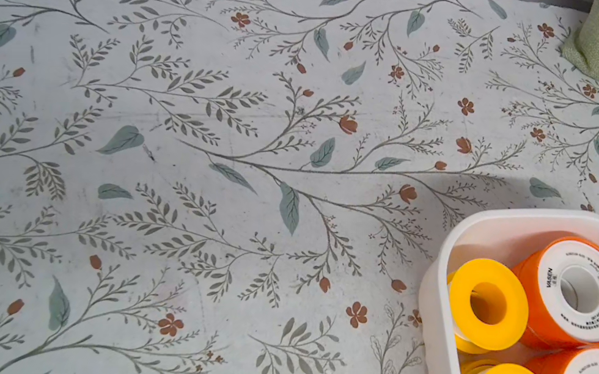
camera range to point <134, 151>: 12.6 inches
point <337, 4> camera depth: 15.7 inches
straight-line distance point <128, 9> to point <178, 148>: 4.8 inches
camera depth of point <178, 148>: 12.8 inches
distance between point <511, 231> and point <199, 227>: 8.6 inches
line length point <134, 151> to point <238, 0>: 6.2 inches
